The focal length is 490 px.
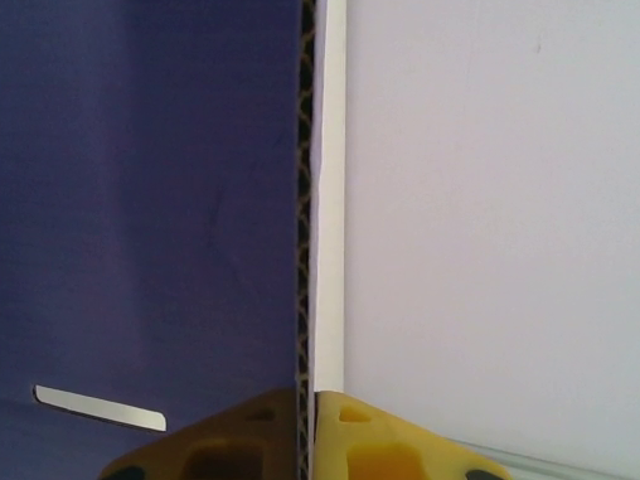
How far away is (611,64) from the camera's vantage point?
41.9 centimetres

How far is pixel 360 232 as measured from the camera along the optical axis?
0.575 meters

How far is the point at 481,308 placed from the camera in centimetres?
56.8

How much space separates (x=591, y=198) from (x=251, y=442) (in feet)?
1.599

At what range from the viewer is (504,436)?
64.2cm

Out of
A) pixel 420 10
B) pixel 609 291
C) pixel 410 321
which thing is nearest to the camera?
pixel 420 10

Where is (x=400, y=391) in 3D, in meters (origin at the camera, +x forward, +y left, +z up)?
(0.666, -0.107, -0.203)

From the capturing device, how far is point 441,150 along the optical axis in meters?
0.502

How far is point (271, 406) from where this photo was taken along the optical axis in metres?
0.084

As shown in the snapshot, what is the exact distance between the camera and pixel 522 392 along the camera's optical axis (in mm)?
603

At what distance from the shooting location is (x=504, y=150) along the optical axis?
481 millimetres

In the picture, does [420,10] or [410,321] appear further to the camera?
[410,321]

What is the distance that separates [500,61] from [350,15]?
0.147 m

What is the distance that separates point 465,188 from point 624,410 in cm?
32.0

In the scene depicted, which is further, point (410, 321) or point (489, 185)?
point (410, 321)

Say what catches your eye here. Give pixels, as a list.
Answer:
- box (103, 185)

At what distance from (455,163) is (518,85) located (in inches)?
3.65

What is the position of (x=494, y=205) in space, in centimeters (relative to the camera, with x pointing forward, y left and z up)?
(51.0, -17.9, 3.5)
